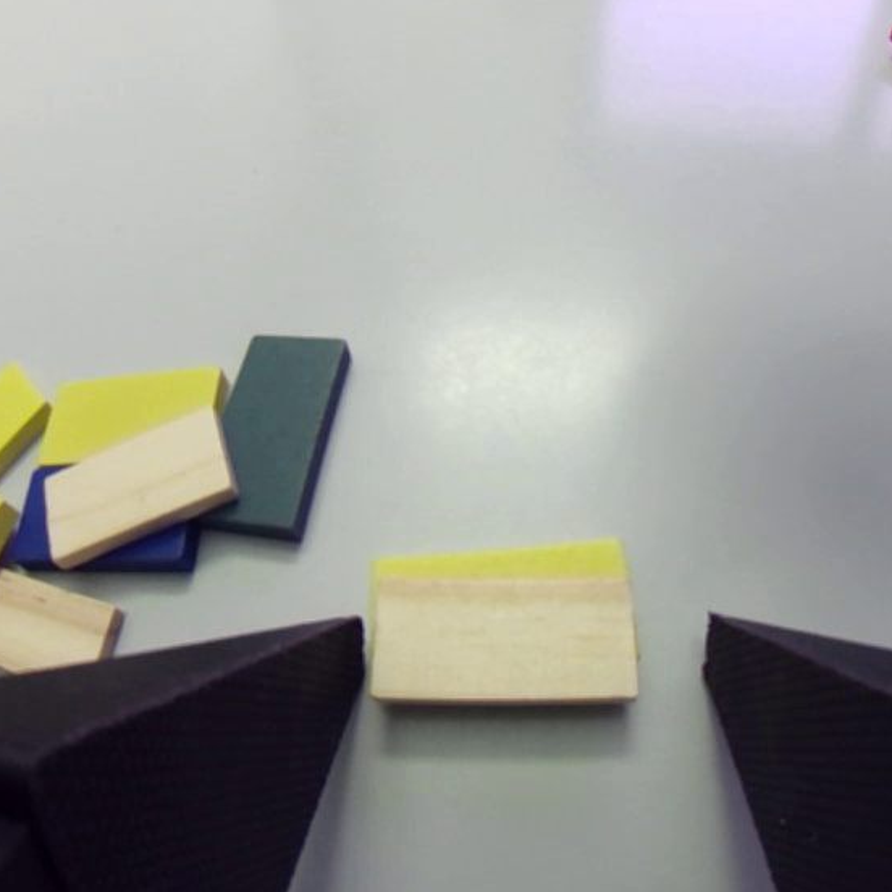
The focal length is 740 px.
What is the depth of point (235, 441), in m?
0.131
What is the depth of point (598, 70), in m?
0.203
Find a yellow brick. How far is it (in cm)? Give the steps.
Pixel: (496, 559)
Edges: (371, 568), (623, 558)
Span in the image = sqrt((623 - 371)^2 + (568 - 558)^2) = 252 px
Real span: about 4.3 cm
Depth = focal length * real span / span in the image = 740 * 4.3 / 252 = 12.6 cm
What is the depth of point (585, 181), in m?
0.174
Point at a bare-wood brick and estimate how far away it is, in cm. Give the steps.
Pixel: (503, 647)
Edges: (375, 639), (634, 639)
Span in the image = 634 - 375 = 259 px
Real span: about 4.1 cm
Depth = focal length * real span / span in the image = 740 * 4.1 / 259 = 11.7 cm
